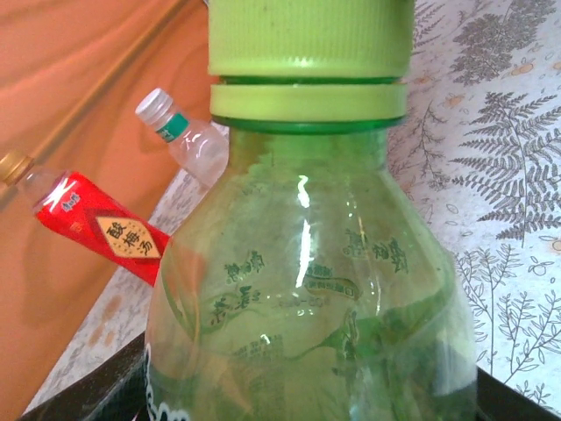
how about the green cap seen at (x=308, y=39), is it farther than 4 centimeters from the camera
Write 1 for yes and 0 for no.
=> 1
Is it the case that the spot at (x=102, y=135) lies farther from the camera than the green bottle seen at (x=307, y=307)? Write 1 for yes and 0 for no.
=> 1
Between the spot at (x=472, y=239) and the spot at (x=85, y=352), which is at greater depth?
=> the spot at (x=85, y=352)
From where this photo was taken, how far away is the spot at (x=103, y=382)?
=> about 6.7 centimeters
